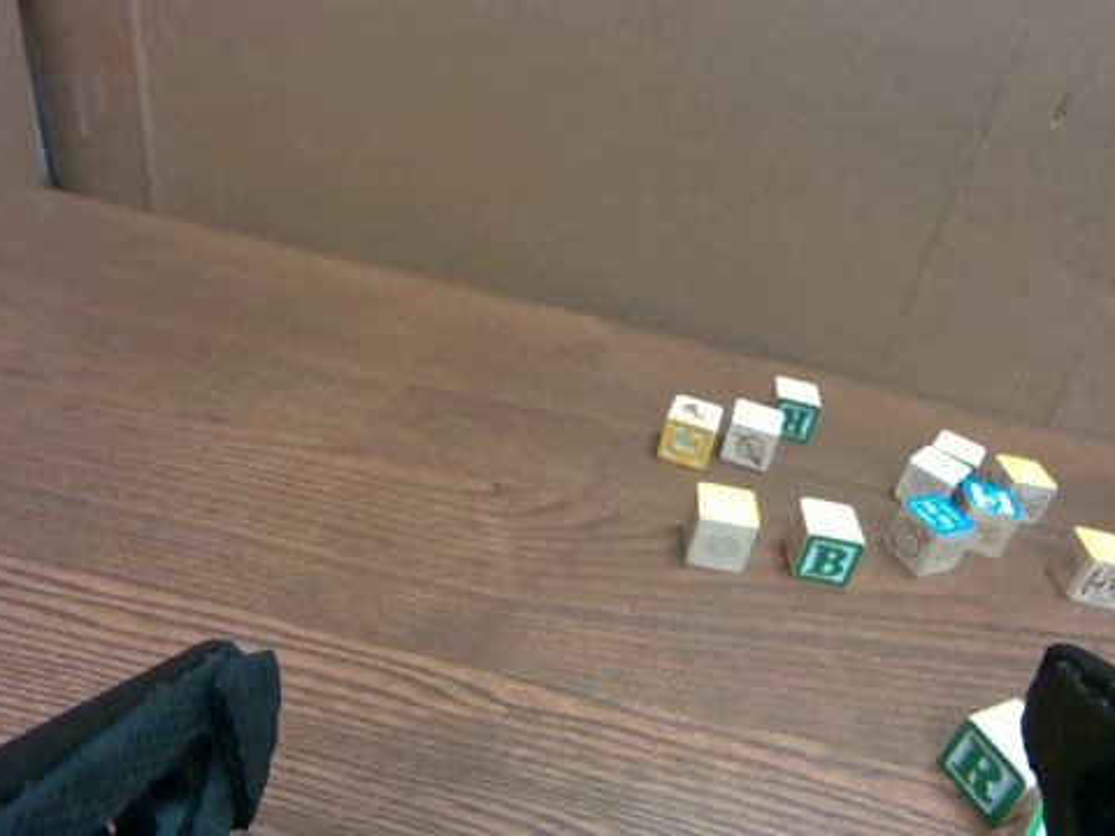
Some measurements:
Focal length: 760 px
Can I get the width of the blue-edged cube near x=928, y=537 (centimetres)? 4.3cm
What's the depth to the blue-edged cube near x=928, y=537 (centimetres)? 40.7cm
